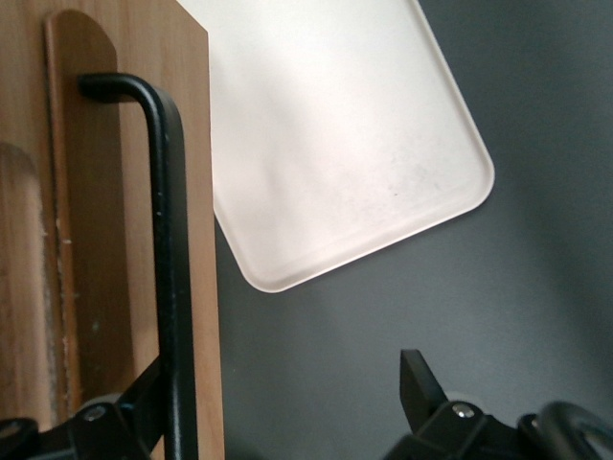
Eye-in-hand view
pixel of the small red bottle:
No small red bottle in view.
handle pixel:
(172, 268)
